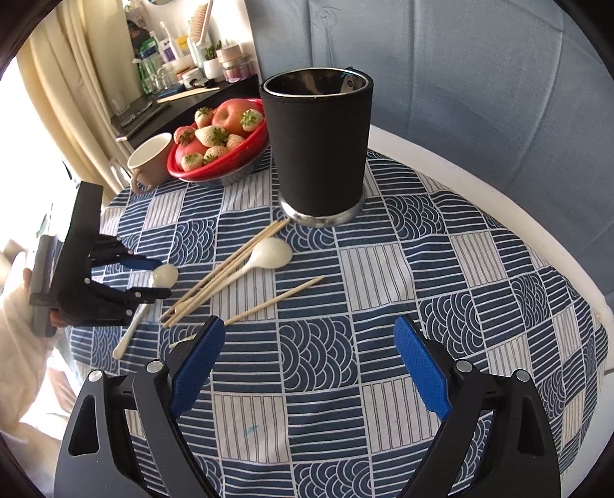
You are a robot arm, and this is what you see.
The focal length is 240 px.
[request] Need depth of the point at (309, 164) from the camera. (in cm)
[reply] 21.2 cm.
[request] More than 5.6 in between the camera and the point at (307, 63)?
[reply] Yep.
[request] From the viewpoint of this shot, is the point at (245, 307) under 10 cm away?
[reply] Nope.
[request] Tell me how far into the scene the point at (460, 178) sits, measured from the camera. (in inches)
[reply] 12.2 in.
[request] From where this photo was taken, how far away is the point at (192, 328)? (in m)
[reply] 0.232 m.
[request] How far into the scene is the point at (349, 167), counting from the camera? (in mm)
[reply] 221 mm.
